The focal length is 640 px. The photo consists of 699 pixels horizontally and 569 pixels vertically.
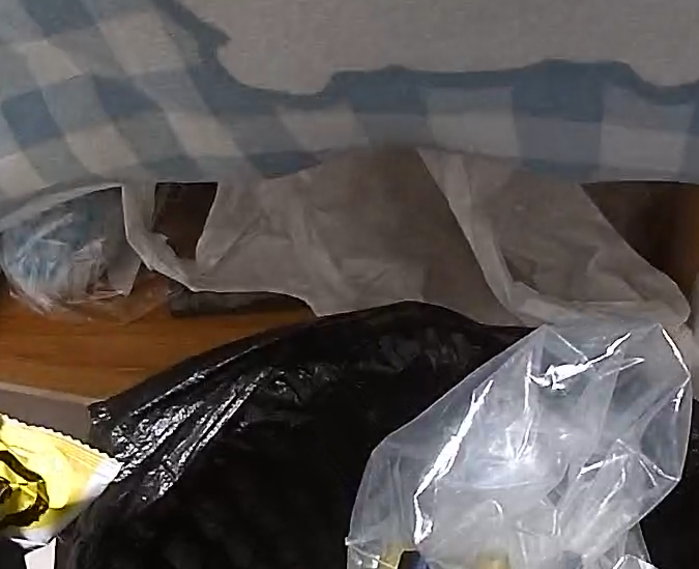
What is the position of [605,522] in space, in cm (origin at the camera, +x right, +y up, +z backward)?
(4.6, -4.3, -10.4)

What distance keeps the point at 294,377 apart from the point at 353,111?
127mm

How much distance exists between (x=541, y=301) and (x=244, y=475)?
127 millimetres

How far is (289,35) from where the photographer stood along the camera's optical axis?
10.3 centimetres

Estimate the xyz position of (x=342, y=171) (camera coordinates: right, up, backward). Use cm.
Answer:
(-0.4, 4.9, -27.8)

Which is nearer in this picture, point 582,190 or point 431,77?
point 431,77

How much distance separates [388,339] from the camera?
22.2cm

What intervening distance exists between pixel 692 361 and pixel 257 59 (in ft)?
0.573

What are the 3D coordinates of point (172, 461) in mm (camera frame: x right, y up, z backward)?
(-64, -58, -212)

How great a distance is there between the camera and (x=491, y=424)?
0.397ft

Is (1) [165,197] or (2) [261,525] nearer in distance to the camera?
(2) [261,525]

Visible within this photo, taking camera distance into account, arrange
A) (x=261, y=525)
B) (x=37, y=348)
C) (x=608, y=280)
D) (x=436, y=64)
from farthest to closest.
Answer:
(x=37, y=348)
(x=261, y=525)
(x=608, y=280)
(x=436, y=64)

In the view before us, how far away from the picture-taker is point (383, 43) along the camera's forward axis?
0.099 meters

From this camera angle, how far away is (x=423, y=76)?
10.3 cm

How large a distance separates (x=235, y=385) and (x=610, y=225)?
5.80 inches

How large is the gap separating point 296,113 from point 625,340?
79 millimetres

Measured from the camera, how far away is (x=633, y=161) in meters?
0.107

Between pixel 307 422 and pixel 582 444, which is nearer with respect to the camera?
pixel 582 444

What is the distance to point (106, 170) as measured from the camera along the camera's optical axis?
153mm

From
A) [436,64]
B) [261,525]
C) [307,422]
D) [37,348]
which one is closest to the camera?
[436,64]

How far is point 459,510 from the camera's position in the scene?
0.370ft

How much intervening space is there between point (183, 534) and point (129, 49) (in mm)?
178

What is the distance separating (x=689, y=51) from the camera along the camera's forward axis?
0.080 meters
